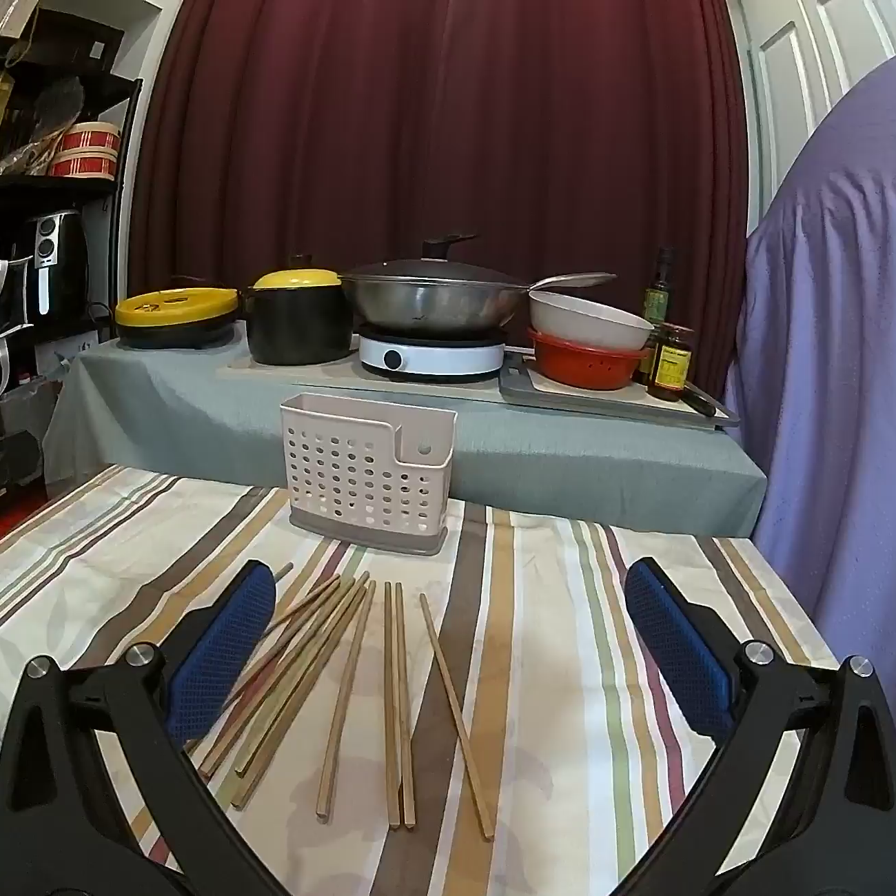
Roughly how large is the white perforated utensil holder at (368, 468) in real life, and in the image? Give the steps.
True span ~ 15.9 cm
Edge pixels: (355, 543), (371, 401)
Span in the image = sqrt((371 - 355)**2 + (543 - 401)**2) = 143 px
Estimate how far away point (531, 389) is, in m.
0.639
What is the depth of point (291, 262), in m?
0.719
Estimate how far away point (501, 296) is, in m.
0.605
